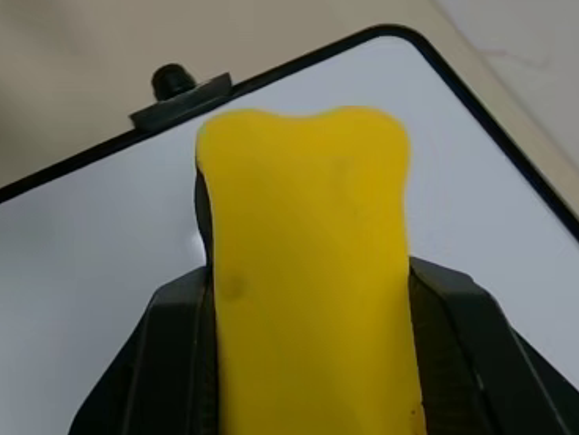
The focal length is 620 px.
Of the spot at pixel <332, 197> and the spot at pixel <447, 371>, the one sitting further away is the spot at pixel <332, 197>.
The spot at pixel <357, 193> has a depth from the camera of 9.8 cm.
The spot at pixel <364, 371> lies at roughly 8.5 cm from the camera.
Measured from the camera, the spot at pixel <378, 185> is 10.0 cm away.
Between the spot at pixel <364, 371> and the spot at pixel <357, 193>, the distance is 2.8 cm.
